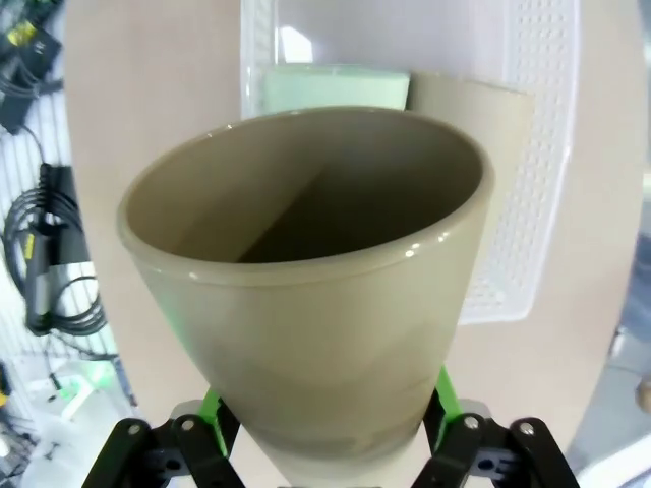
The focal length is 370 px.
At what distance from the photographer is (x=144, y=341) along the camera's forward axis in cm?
33.3

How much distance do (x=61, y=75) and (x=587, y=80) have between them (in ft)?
1.98

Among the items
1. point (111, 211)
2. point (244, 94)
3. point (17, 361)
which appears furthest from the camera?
point (17, 361)

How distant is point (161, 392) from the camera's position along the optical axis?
356 mm

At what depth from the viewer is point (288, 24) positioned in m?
0.25

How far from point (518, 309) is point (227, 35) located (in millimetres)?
311

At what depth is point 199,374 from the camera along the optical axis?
350 millimetres

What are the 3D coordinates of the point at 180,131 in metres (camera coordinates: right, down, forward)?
(-0.121, -0.099, 0.270)

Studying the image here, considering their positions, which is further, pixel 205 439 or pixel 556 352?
pixel 556 352

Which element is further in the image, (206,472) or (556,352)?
(556,352)

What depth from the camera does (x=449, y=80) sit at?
17.7 cm

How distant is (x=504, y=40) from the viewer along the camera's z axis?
0.25 meters

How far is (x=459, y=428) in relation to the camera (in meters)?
0.09

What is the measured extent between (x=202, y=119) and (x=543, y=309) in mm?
377

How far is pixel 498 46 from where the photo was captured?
25.6 cm

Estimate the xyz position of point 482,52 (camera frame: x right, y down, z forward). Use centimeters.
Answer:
(12.7, -16.9, 25.8)

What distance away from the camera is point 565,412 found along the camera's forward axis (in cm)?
41.1

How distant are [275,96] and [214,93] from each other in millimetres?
112

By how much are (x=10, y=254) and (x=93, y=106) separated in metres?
0.36

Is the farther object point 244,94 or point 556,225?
point 556,225

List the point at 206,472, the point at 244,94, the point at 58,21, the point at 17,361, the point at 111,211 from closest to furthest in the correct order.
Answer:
the point at 206,472
the point at 244,94
the point at 111,211
the point at 58,21
the point at 17,361

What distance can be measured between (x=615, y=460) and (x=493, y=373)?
532mm

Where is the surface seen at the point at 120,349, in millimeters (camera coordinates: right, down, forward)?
(-219, 98, 334)
